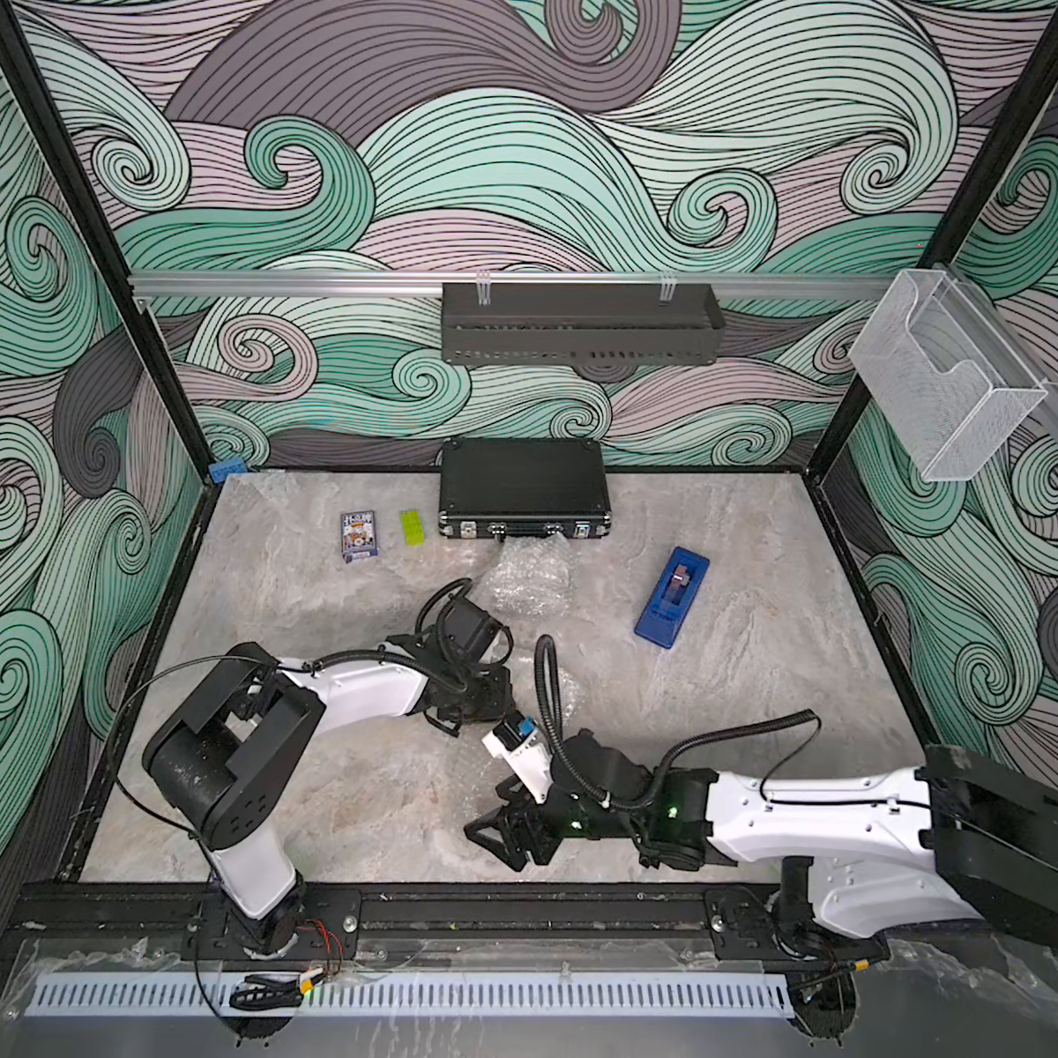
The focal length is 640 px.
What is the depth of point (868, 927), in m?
0.59
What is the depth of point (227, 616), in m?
1.03
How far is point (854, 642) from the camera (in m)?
1.00
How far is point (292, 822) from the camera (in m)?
0.83
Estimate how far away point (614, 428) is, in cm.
121.9
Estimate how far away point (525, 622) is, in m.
1.02
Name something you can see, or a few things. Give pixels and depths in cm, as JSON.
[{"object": "black hard case", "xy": [502, 488], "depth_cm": 114.6}, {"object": "blue toy brick", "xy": [219, 471], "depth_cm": 124.6}, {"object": "black base rail", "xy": [63, 924], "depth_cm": 76.4}, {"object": "blue playing cards box", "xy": [358, 530], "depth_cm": 112.0}, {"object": "blue tape dispenser", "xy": [679, 584], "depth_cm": 99.8}, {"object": "green toy brick", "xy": [413, 525], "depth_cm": 113.9}]
